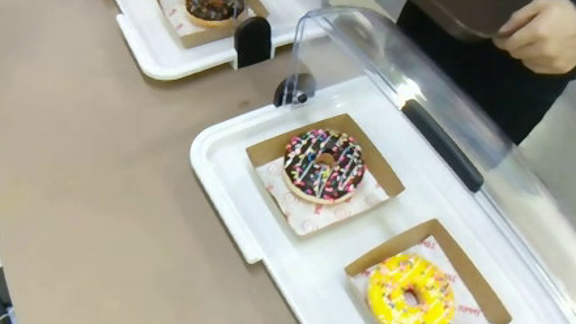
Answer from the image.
**From where this photo was taken, how far away is the yellow donut at column 405, row 273, in millimetres?**
467

**For a two-finger grasp, how wide is the sprinkled donut at column 324, row 170, in millimetres?**
91

**What is the direct line distance between the cardboard tray at column 493, row 307 and the sprinkled donut at column 324, row 170, in millimetres?**
239

